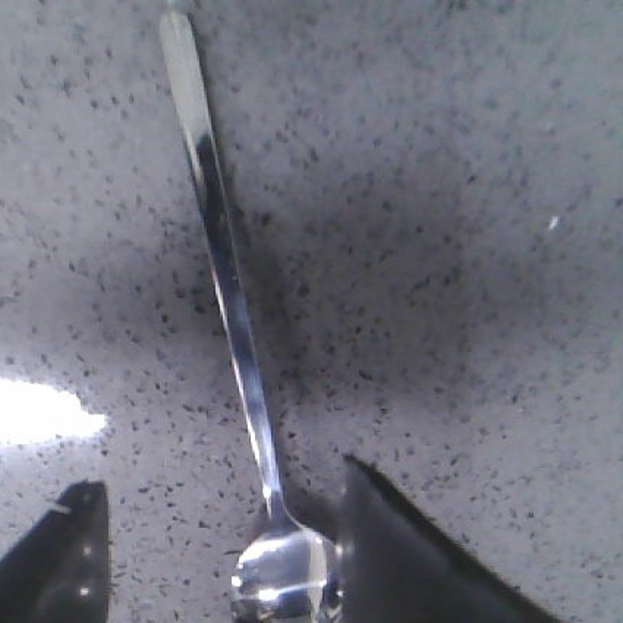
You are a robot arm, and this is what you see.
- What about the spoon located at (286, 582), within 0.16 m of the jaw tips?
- yes
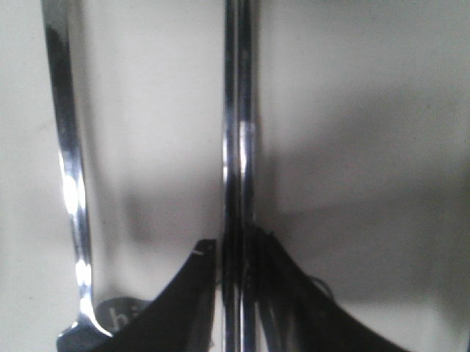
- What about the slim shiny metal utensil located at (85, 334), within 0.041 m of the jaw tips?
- no
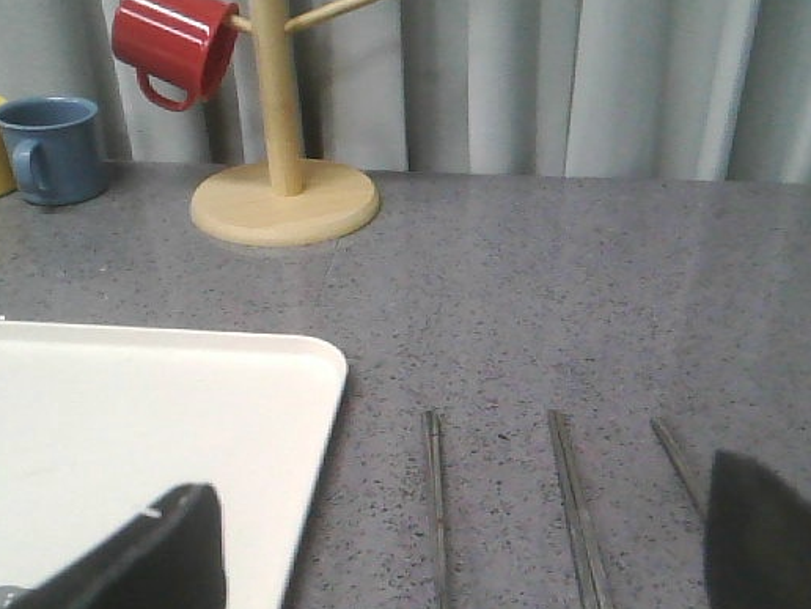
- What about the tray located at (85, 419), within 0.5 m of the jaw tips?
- yes
